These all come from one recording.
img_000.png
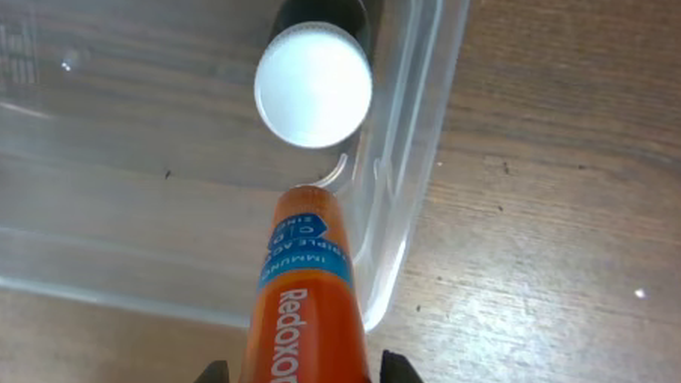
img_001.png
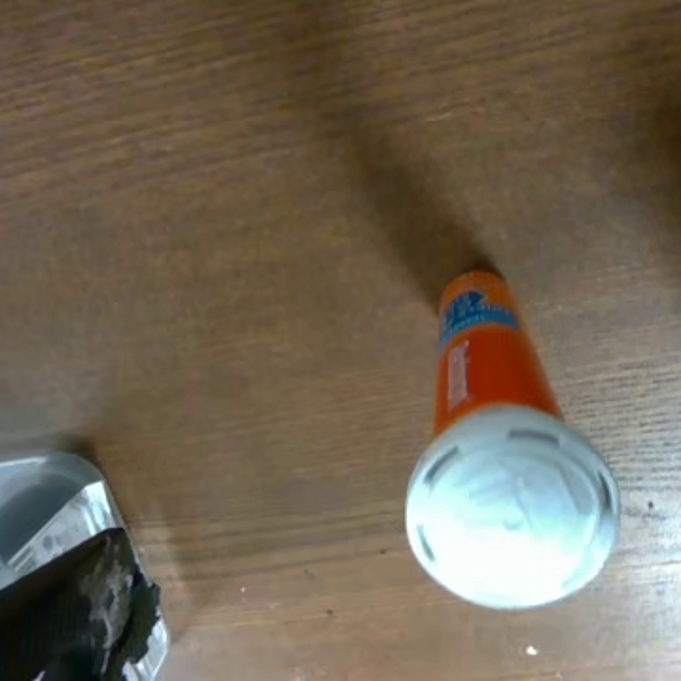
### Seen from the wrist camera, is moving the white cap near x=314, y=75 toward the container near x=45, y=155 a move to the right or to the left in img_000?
left

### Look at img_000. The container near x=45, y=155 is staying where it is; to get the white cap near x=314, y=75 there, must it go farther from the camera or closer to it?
farther

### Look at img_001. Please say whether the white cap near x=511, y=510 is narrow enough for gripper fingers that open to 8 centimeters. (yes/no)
yes

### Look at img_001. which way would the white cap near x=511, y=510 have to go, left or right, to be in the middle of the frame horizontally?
left

